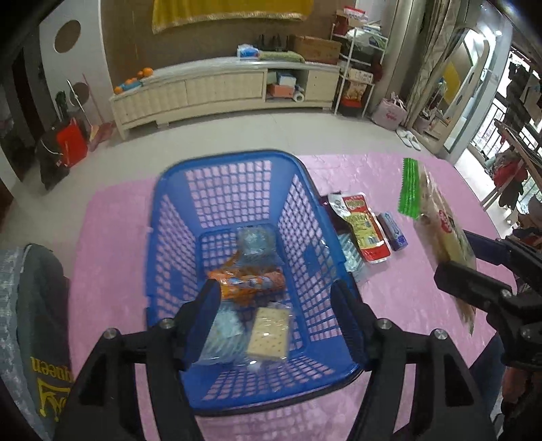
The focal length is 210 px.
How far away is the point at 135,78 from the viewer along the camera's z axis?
2.900 feet

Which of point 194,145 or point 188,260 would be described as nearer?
point 188,260

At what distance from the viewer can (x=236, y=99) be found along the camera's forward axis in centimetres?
121.0

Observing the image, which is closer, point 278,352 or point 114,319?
point 278,352

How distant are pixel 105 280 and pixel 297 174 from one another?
0.989 ft

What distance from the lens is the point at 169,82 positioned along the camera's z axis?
94.0 centimetres

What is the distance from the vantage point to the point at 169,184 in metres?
0.220

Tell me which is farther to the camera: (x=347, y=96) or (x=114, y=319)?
(x=347, y=96)

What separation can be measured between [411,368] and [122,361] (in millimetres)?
311

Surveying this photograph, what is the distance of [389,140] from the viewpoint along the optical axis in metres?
1.352

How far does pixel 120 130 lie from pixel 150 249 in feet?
4.949

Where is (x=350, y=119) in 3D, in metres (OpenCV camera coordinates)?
(0.606, -0.867, 1.434)

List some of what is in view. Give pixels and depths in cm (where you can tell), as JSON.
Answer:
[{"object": "small cracker pack", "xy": [269, 334], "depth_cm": 18.3}, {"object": "clear wrapper", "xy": [352, 254]}, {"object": "orange snack packet", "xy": [247, 283], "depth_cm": 23.3}, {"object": "grey garment", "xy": [34, 305]}, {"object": "blue mesh basket", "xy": [224, 163]}]

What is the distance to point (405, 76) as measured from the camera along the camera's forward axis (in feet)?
3.763

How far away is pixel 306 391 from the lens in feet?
0.328

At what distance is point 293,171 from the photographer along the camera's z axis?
0.216m

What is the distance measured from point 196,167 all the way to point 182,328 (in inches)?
7.87

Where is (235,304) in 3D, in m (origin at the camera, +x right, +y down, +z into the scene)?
(-0.045, 0.089, 0.226)
